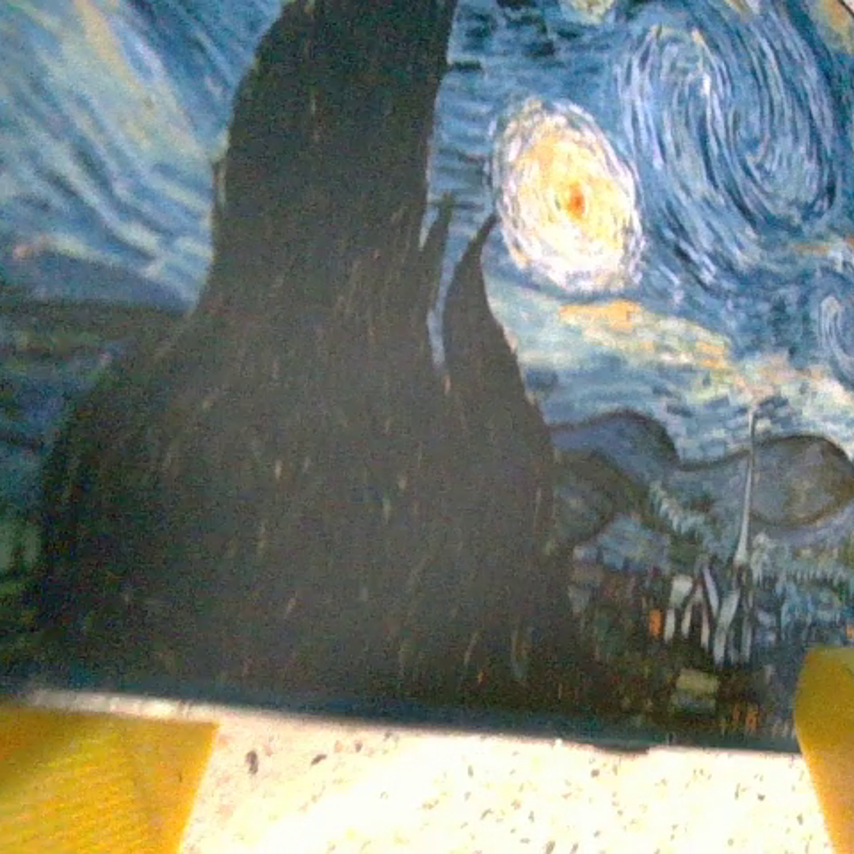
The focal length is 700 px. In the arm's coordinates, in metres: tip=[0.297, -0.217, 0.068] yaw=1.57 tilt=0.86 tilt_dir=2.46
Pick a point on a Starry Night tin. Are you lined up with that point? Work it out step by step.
Starry Night tin: at (463, 363)
Spot straight below the gripper: (505, 680)
Gap right in the image ≈ -0.020 m
Gap up in the image ≈ 0.037 m
Image right, in the arm's axes = (cos(yaw), sin(yaw)) = (cos(1.57), sin(1.57)) = (0.001, 1.000)
Image up, in the arm's axes = (-sin(yaw), cos(yaw)) = (-1.000, 0.001)
Move = gap right * image right + gap up * image up = -0.020 * (0.001, 1.000) + 0.037 * (-1.000, 0.001) = (-0.037, -0.020) m
Goal = tip + move = (0.297, -0.217) + (-0.037, -0.020) = (0.260, -0.237) m
Distance to move = sqrt((-0.037)^2 + (-0.020)^2) = 0.042 m
Lined up (within 0.02 m)? 0.042 >= 0.02, so no
